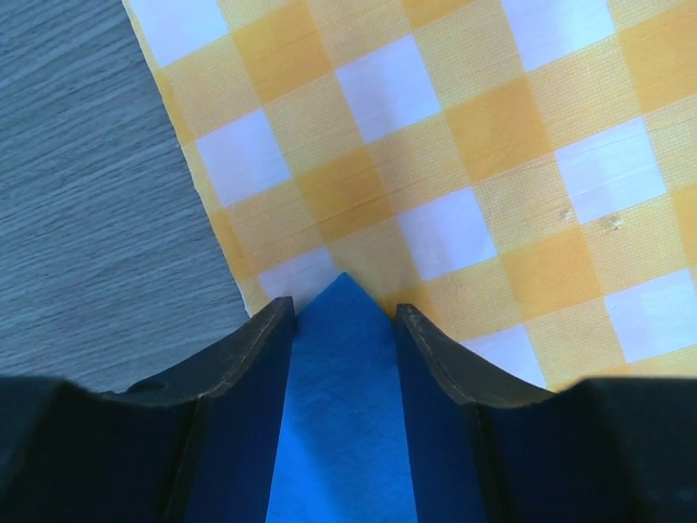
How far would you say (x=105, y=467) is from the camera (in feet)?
0.133

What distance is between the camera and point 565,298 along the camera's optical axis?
138mm

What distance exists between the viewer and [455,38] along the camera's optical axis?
127mm

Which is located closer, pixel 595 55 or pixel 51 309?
pixel 595 55

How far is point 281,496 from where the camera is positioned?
0.169 m

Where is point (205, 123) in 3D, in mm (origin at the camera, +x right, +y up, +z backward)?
(-48, 46, -142)

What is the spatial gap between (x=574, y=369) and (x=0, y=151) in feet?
0.732

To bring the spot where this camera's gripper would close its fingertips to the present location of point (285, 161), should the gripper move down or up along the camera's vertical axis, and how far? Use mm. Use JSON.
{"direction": "up", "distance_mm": 51}

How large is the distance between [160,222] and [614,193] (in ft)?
0.504

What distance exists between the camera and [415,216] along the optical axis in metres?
0.139

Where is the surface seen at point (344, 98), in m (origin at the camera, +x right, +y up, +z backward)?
(-0.002, 0.051, -0.135)

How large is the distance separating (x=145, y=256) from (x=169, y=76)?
0.214 ft

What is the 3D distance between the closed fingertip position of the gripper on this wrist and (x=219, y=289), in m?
0.047

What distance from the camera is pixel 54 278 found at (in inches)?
6.62

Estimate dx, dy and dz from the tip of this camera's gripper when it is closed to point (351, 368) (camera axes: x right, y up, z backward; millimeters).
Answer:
(3, -20, -1)

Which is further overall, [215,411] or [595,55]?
[595,55]

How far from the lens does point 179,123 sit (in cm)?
14.4

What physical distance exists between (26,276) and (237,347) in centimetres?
12.8

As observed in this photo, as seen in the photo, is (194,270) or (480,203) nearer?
(480,203)

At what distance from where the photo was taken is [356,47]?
0.131 metres

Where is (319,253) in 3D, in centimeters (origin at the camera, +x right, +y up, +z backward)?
(-1.0, 0.3, -14.6)

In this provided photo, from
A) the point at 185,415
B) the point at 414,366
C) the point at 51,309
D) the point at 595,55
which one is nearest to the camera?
the point at 185,415

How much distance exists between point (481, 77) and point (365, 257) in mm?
66

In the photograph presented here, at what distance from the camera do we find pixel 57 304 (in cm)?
17.1

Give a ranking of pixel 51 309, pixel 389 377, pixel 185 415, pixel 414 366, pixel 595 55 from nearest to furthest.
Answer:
pixel 185 415 → pixel 414 366 → pixel 595 55 → pixel 389 377 → pixel 51 309

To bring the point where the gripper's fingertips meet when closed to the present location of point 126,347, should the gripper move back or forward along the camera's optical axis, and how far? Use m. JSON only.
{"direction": "forward", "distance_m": 0.021}

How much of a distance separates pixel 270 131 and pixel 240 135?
0.011 metres
